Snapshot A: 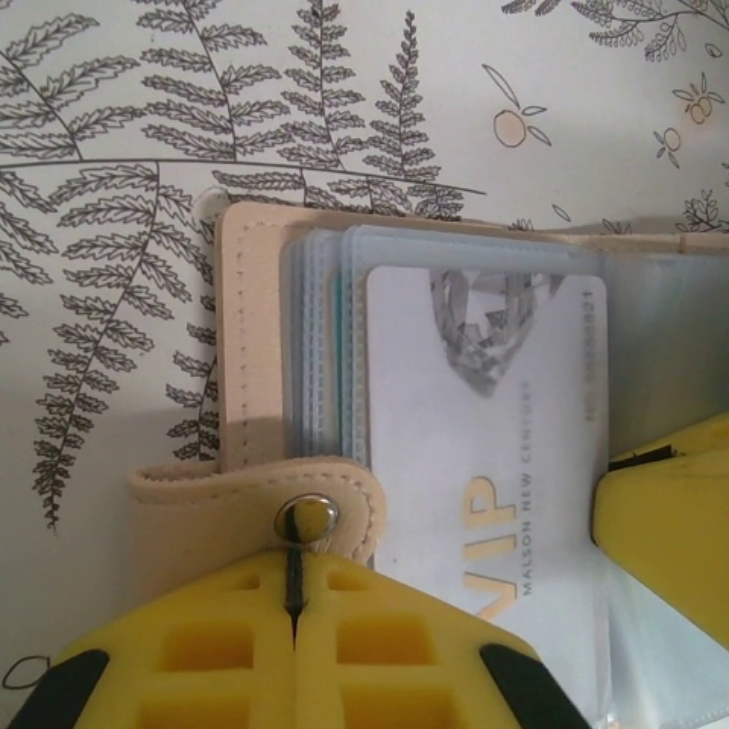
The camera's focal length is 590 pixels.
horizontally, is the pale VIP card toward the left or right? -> right
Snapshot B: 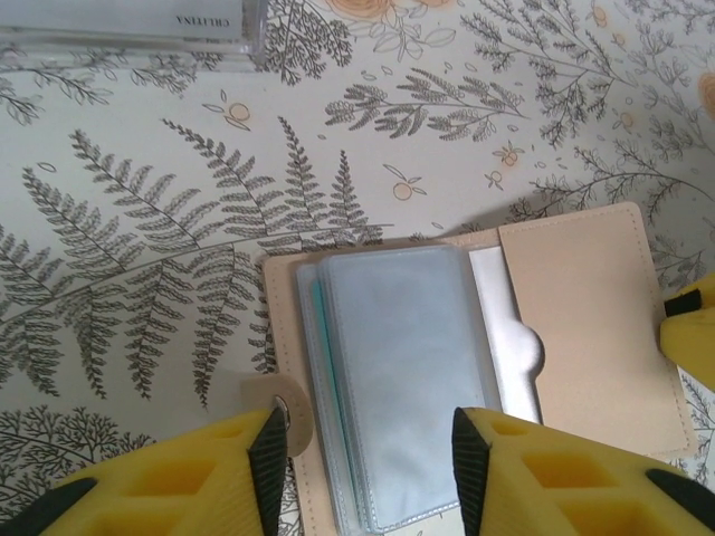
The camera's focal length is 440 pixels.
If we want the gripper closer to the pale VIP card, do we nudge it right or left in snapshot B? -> left
